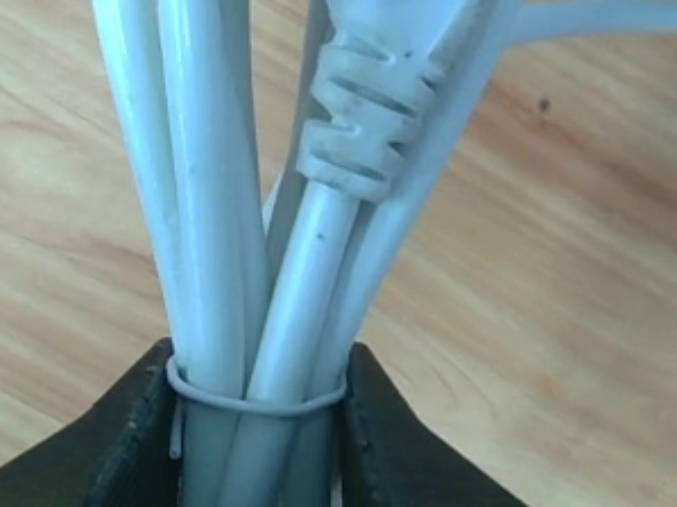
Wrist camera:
> Distance from the surface at x=644, y=177 to the surface at x=592, y=89? Answer in a sentence.
It comes to 27 mm.
> Please report the distance between the lens and the surface at x=383, y=182. Tell me briefly.
116 mm or so.
> Let me know the depth of the surface at x=533, y=333. Answer in a sentence.
It's roughly 274 mm from the lens.
> Of the two, the surface at x=592, y=89 and the surface at x=331, y=100, which one is farther back? Answer in a sentence.
The surface at x=592, y=89 is farther.
> Estimate the camera's range to the surface at x=644, y=177. Answer in a sentence.
I'd estimate 262 mm.
> Determine the additional camera distance of the surface at x=26, y=157 over the surface at x=408, y=73. Tell me briefly.
Looks like 176 mm.
> What's the 3D distance the surface at x=331, y=100 to the surface at x=533, y=333? Answer in a sentence.
The distance is about 176 mm.
